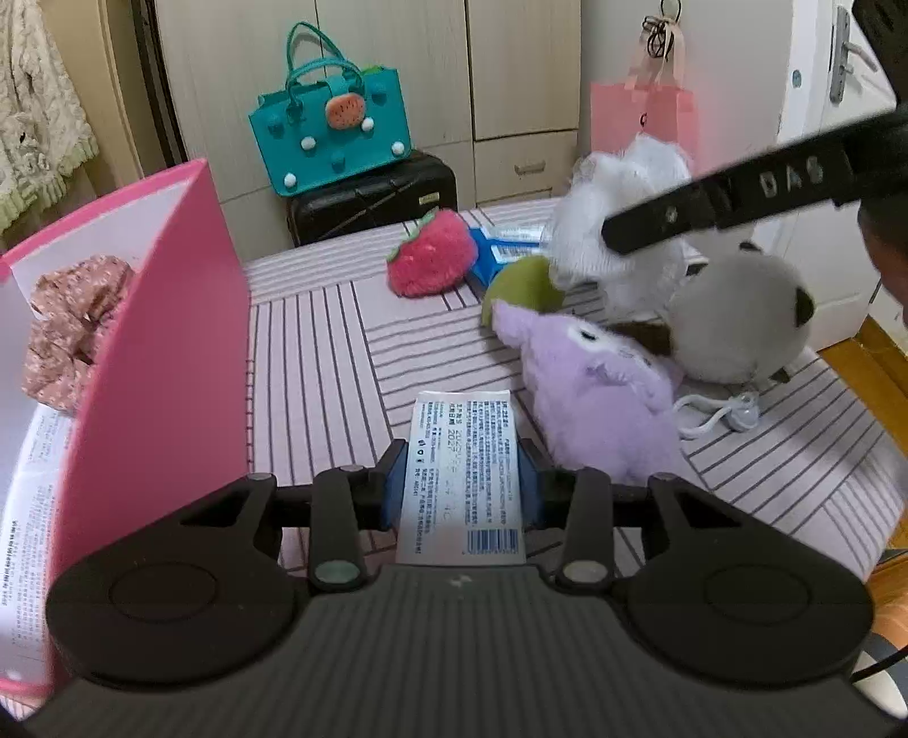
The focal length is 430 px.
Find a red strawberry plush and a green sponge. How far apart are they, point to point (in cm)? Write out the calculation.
Red strawberry plush: at (433, 260), depth ≈ 26.1 cm
Green sponge: at (525, 282), depth ≈ 23.3 cm
Difference across the image ≈ 5.6 cm
Depth difference = 26.1 - 23.3 = 2.8 cm
Total distance = sqrt(difference across the image^2 + depth difference^2) = sqrt(5.6^2 + 2.8^2) = 6.3 cm
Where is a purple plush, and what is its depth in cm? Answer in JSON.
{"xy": [600, 393], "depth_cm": 15.0}
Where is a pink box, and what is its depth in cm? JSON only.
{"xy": [159, 431], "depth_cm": 10.4}
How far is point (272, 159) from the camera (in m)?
0.693
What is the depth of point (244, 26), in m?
0.612
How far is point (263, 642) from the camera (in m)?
0.040
